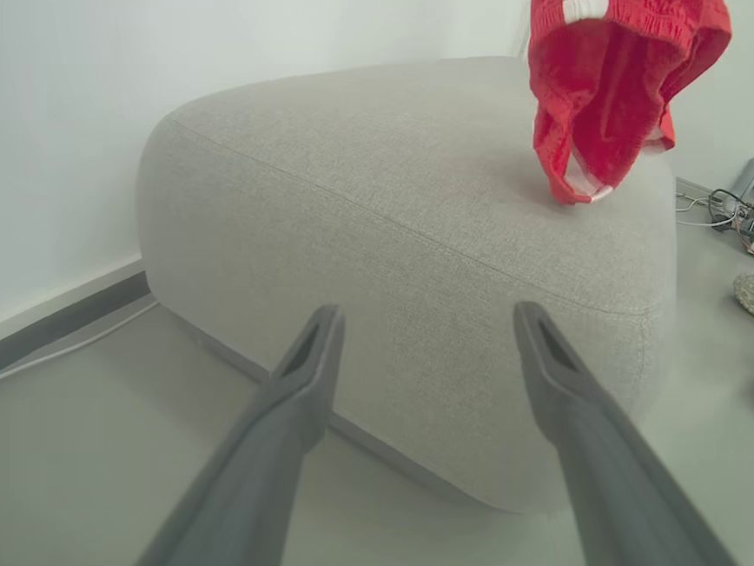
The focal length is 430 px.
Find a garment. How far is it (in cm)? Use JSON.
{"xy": [631, 16], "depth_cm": 24.6}
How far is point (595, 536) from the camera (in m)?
0.062
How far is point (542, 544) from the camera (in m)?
0.498
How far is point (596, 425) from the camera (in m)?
0.070
